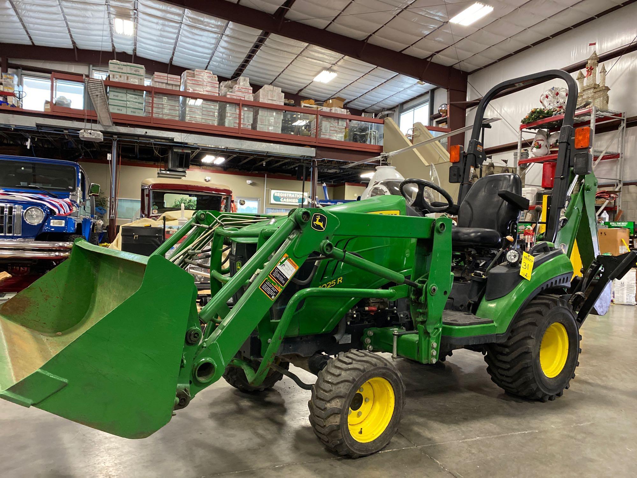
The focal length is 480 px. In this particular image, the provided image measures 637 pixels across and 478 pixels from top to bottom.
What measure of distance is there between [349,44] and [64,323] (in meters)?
12.2

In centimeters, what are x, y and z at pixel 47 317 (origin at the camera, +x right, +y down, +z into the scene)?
(-148, 43, 260)

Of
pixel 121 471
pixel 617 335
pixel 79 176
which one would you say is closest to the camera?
pixel 121 471

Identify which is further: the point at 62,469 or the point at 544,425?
the point at 544,425

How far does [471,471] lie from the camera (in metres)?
2.16

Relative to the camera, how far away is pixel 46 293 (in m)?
2.61

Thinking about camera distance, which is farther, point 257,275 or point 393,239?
point 393,239

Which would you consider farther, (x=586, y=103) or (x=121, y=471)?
(x=586, y=103)

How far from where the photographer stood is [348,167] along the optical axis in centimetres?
1375

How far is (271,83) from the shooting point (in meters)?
17.7

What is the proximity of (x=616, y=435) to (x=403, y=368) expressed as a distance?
5.05 ft

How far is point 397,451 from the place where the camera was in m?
2.34

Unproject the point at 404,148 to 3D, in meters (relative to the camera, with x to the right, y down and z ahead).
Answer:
(1.86, -1.95, 10.29)

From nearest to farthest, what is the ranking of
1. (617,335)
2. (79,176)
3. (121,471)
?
(121,471) < (617,335) < (79,176)

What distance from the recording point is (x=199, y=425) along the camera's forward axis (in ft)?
8.59

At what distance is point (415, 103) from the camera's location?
17.8 metres

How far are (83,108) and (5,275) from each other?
469 cm

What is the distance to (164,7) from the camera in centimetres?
1236

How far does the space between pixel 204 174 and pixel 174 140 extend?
5418 mm

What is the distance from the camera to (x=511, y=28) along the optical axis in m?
11.7

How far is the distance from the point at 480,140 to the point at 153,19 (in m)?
11.7

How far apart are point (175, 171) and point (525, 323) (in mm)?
9702

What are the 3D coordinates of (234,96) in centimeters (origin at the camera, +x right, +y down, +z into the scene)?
(-205, -347, 1157)
